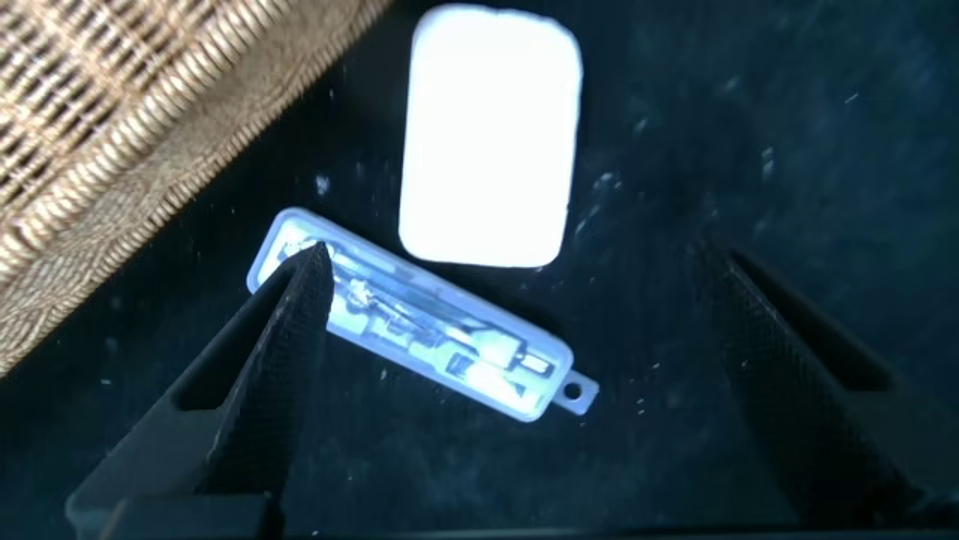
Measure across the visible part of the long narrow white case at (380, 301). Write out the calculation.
Real size ≈ 14.7 cm
Endpoints: (262, 242), (588, 405)
Size in pixels = √((588 − 262)² + (405 − 242)²) = 364 px
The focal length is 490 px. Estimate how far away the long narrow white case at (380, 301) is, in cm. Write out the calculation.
Distance = focal length × real size / size in pixels = 490 × 14.7 / 364 = 19.8 cm
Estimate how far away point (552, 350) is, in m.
0.19
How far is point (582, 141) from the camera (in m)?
0.19
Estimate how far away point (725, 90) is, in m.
0.19
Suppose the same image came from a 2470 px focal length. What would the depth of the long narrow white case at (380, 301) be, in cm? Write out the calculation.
Distance = focal length × real size / size in pixels = 2470 × 14.7 / 364 = 99.8 cm
